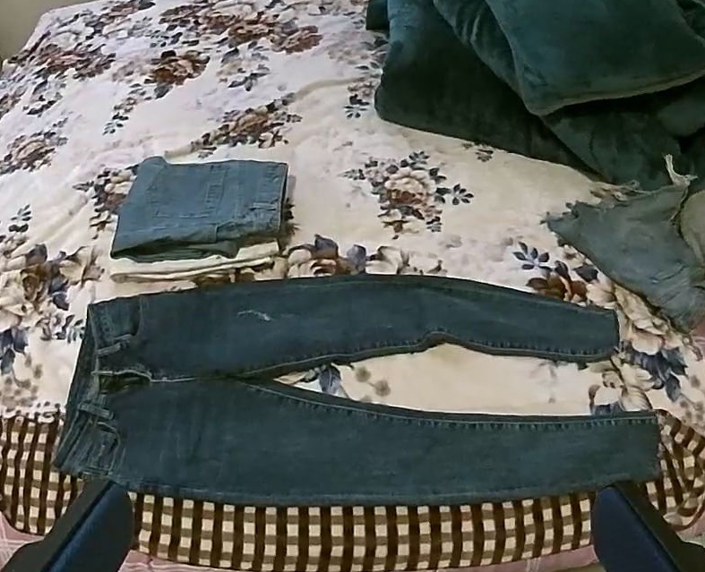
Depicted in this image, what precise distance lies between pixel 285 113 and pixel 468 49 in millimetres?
445

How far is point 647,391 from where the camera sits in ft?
2.614

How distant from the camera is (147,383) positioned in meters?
0.829

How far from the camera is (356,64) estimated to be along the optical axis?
134.1cm

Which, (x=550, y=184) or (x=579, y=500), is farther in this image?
(x=550, y=184)

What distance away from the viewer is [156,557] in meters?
0.677

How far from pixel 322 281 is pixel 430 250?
0.677ft

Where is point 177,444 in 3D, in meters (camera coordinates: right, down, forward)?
(-0.262, 0.233, 0.761)

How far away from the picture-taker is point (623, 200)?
1.023m

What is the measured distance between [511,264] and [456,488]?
16.93 inches

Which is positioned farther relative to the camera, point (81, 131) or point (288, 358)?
point (81, 131)

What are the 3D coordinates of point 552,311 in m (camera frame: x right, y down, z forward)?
(0.343, 0.043, 0.895)

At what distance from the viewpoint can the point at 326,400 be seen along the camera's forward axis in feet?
2.670

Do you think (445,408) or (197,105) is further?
(197,105)

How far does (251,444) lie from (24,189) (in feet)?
2.878

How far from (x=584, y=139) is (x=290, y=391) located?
74.8cm

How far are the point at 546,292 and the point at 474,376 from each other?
0.224m

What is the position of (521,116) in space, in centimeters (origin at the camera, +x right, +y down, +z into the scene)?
(35.4, -36.2, 107.9)

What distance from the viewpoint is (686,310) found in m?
0.867

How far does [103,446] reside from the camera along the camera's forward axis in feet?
2.469

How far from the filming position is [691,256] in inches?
36.54
